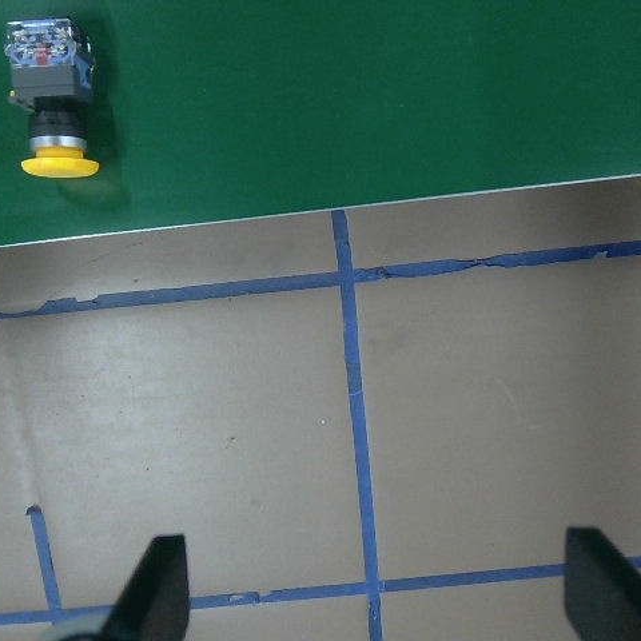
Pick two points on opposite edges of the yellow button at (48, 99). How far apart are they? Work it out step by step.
Actual span ≈ 4.4 cm
Opposite edges: (10, 102), (93, 96)
Apparent span = √((93 - 10)² + (102 - 96)²) = 83 px
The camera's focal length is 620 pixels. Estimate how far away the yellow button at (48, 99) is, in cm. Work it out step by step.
Depth = focal length · actual span / apparent span = 620 · 4.4 / 83 = 32.9 cm
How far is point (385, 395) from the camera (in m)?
0.454
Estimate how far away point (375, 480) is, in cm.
46.5
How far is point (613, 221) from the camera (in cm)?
43.1
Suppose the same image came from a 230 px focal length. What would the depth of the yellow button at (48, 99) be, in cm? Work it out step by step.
Depth = focal length · actual span / apparent span = 230 · 4.4 / 83 = 12.2 cm
